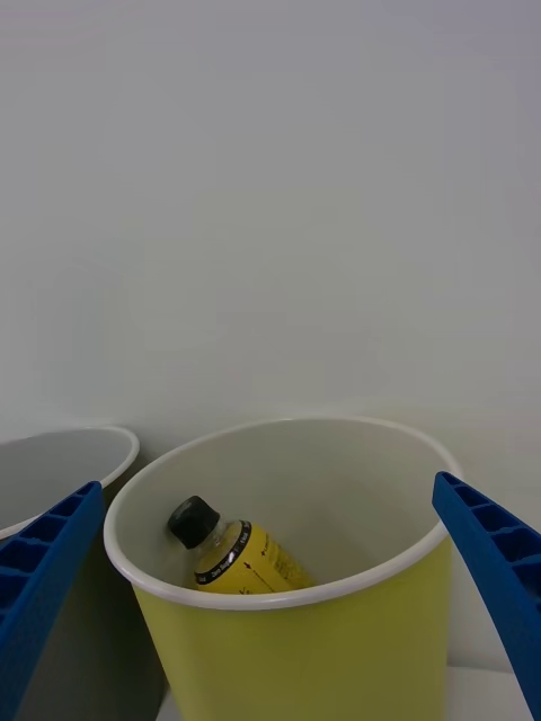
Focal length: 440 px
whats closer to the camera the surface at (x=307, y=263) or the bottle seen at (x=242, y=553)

bottle seen at (x=242, y=553)

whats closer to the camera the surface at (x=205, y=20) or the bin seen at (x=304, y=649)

bin seen at (x=304, y=649)

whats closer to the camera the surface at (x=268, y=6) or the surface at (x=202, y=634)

surface at (x=202, y=634)

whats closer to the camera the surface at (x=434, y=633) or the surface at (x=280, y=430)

surface at (x=434, y=633)

